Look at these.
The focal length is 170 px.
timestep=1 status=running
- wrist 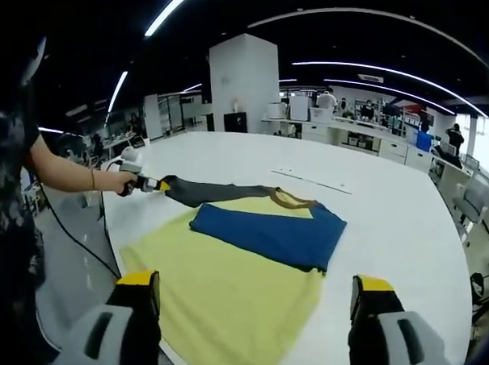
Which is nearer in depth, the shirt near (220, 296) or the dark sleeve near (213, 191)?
shirt
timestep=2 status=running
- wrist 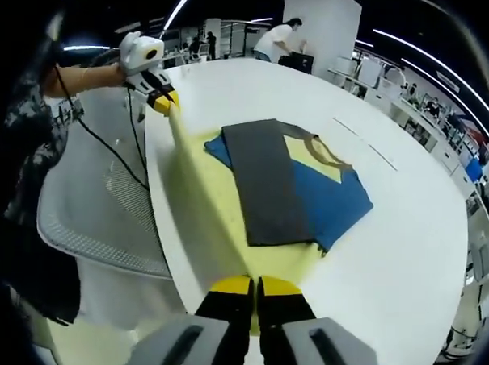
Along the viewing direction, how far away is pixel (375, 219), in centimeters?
23.8
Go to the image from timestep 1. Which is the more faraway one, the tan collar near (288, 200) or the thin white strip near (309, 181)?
thin white strip
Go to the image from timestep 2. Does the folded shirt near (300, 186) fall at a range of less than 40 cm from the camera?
yes
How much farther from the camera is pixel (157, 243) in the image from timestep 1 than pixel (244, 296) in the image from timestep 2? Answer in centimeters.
23.8
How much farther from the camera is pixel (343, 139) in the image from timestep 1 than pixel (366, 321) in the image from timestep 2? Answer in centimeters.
375.6
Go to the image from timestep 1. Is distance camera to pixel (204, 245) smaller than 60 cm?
yes
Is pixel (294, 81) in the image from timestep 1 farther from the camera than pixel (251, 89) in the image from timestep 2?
yes
